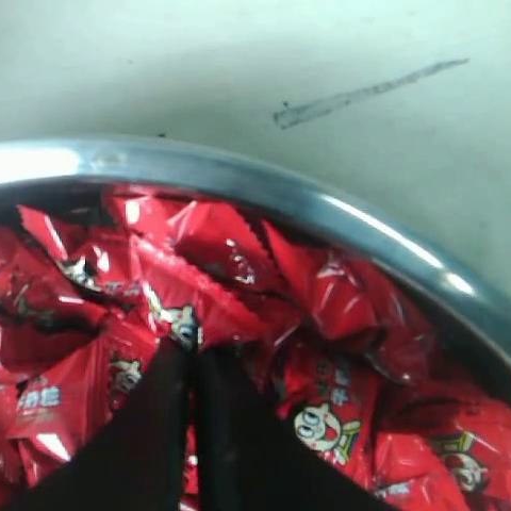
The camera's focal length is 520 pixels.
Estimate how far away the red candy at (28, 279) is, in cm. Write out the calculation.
Physical size ≈ 1.6 cm
Endpoints: (4, 307), (48, 259)
Size in pixels = sqrt((48 - 4)^2 + (307 - 259)^2) = 65 px
Distance = focal length * physical size / size in pixels = 520 * 1.6 / 65 = 12.8 cm
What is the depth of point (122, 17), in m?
0.124
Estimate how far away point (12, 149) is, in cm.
9.7
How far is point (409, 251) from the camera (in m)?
0.091
